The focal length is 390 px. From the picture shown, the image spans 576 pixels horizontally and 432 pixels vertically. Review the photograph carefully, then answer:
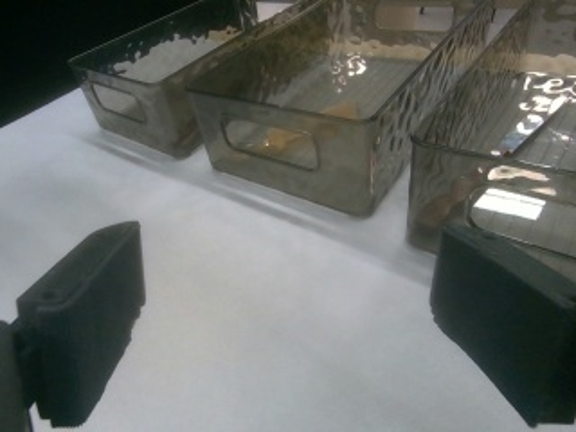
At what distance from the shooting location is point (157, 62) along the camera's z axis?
0.467m

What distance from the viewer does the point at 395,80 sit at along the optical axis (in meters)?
0.413

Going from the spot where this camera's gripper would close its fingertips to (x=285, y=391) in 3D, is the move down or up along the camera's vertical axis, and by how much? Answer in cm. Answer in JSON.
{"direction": "down", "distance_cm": 8.0}

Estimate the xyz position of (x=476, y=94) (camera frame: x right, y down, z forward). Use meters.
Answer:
(0.127, -0.083, 0.279)

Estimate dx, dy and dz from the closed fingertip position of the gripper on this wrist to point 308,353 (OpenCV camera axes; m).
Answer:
(0.012, 0.066, 0.094)

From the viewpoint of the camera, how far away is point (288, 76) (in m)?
0.399

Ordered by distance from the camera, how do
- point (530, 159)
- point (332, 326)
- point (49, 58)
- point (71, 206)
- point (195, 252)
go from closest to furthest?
point (332, 326), point (195, 252), point (530, 159), point (71, 206), point (49, 58)

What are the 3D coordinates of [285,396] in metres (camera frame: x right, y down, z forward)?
(-0.002, 0.088, 0.191)

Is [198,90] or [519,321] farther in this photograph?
[198,90]

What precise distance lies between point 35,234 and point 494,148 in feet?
1.216

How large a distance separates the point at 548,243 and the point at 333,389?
153mm

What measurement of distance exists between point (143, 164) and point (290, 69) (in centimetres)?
17.6

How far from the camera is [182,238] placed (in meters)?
0.283

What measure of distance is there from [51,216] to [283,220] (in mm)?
205

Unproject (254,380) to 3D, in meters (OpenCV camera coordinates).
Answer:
(-0.017, 0.084, 0.199)

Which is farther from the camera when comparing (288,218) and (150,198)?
(150,198)

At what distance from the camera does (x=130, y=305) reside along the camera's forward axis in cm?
8.0

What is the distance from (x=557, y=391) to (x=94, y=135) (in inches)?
17.78

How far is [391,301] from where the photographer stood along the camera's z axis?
0.225 m

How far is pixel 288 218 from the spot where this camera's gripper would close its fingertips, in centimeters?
17.3

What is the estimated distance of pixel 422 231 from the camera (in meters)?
0.239

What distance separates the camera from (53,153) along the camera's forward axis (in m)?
0.401

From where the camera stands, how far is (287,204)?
29.7 centimetres

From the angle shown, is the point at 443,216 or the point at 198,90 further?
the point at 198,90

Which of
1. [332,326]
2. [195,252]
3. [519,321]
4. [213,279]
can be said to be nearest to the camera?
[519,321]

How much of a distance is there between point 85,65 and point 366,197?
0.326 meters

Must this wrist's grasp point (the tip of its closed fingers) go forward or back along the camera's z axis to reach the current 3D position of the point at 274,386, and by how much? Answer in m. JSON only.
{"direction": "forward", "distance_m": 0.083}
